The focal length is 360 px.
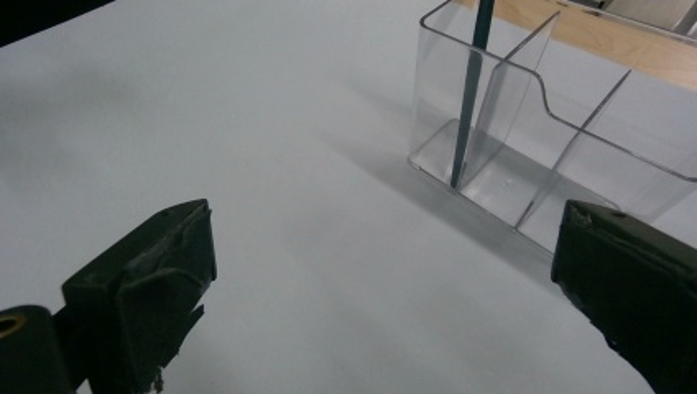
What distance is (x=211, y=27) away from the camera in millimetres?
368

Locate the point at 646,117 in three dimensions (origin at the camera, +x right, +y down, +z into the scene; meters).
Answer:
(0.218, -0.058, 0.258)

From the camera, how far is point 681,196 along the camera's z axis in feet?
0.438

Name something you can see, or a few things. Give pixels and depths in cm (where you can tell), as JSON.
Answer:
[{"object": "dark thin pencil", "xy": [470, 91], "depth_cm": 17.0}, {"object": "clear plastic organiser", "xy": [535, 148]}]

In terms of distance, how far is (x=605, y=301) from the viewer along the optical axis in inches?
2.90

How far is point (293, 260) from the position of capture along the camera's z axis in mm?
214

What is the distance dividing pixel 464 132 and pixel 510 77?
0.044 m

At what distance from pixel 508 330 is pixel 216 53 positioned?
13.14 inches

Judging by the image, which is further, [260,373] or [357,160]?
[357,160]

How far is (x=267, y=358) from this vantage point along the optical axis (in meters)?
0.183

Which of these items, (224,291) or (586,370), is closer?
(586,370)

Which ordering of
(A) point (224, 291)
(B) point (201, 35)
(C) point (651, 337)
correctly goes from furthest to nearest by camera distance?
1. (B) point (201, 35)
2. (A) point (224, 291)
3. (C) point (651, 337)

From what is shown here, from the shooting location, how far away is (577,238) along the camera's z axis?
7.9 centimetres

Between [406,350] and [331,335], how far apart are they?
40 millimetres

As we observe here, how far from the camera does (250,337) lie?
190mm

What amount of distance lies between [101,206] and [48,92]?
0.162m

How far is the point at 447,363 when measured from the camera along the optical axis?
0.176m

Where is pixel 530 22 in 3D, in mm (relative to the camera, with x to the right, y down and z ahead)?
(192, -184, 374)
